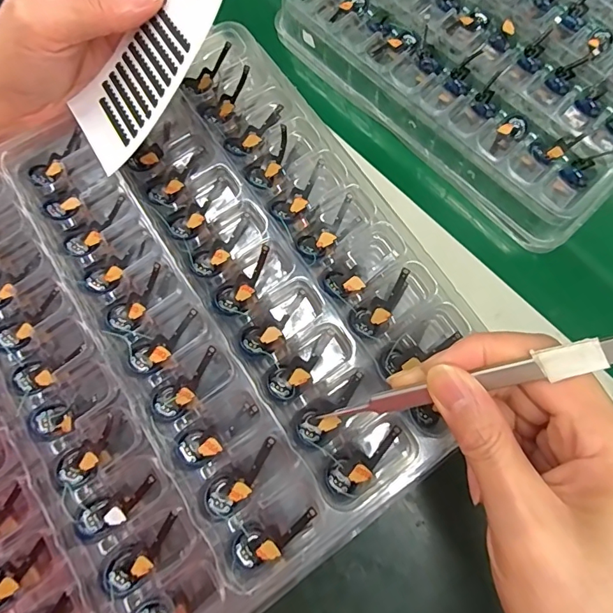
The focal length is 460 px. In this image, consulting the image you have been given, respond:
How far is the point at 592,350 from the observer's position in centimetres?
15.0

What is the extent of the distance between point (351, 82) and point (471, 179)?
4.31 inches

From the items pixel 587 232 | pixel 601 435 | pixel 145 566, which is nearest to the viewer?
pixel 601 435

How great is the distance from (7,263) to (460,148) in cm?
26.7

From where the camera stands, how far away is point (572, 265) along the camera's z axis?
69.5 cm

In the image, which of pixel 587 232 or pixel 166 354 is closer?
pixel 166 354

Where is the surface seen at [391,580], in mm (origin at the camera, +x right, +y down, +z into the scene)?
(48, 146, 272)

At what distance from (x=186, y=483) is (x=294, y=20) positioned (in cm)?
30.2

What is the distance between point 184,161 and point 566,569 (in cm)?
23.7

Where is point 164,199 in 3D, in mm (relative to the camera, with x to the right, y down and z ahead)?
(-75, -59, 247)

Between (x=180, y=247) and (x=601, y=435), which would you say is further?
(x=180, y=247)

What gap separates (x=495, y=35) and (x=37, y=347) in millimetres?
338

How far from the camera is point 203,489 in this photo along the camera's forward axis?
0.222 metres

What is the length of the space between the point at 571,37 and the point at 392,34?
0.125 meters

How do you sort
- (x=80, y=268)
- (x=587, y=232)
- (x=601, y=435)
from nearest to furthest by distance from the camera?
1. (x=601, y=435)
2. (x=80, y=268)
3. (x=587, y=232)

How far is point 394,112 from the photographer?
29.7 centimetres

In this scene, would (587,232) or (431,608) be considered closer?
(431,608)

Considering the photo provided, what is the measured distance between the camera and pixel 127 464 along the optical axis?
0.228m

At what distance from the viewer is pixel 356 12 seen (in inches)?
11.92

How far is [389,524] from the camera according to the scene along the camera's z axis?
277mm

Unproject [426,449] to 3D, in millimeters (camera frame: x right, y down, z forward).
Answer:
(56, 63, 218)

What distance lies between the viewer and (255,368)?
8.95 inches

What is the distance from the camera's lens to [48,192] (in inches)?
10.01
